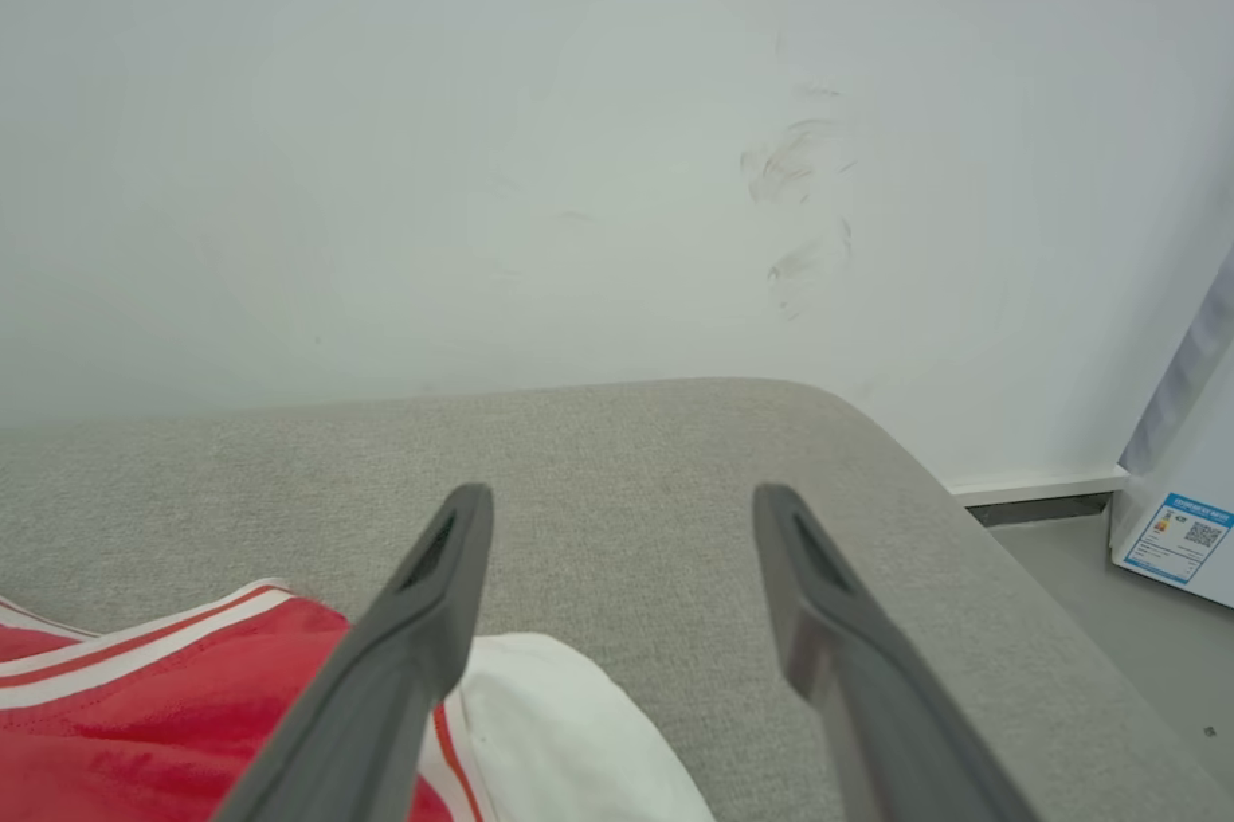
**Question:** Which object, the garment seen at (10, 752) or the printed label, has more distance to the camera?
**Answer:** the printed label

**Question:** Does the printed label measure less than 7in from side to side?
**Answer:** yes

